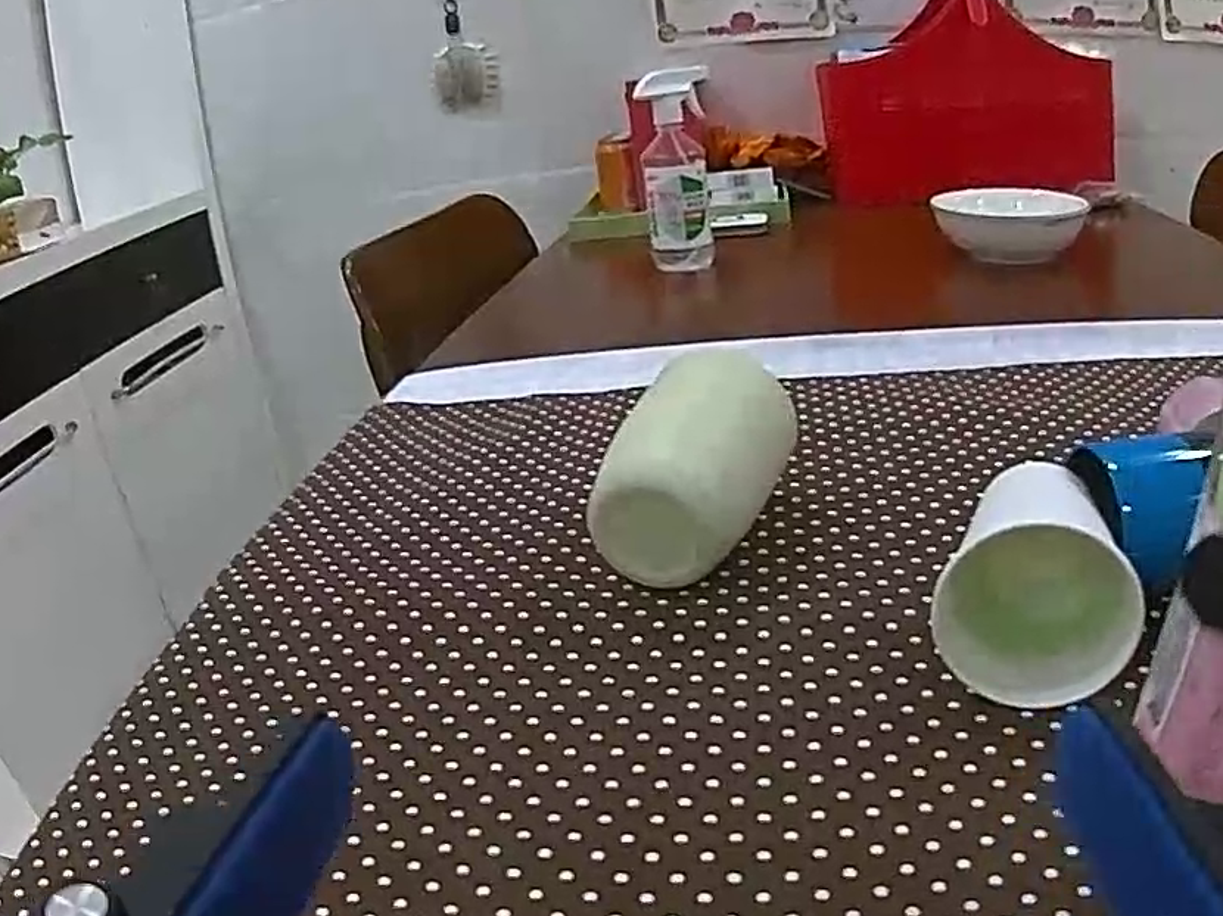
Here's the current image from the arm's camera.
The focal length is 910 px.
Prompt: Going straight to the pale green cup seen at [696, 492] from the white paper cup seen at [1036, 582], does the wrist move toward the image's left or right side?
Response: left

Prompt: If the photo were rotated 180 degrees, would the white paper cup seen at [1036, 582] be to the right or left of the spray bottle seen at [681, 174]?
Response: left

Prompt: With fake shallow focus locked on the nearest part of the scene, which of the pale green cup seen at [696, 492] or the spray bottle seen at [681, 174] would look crisper?
Response: the pale green cup

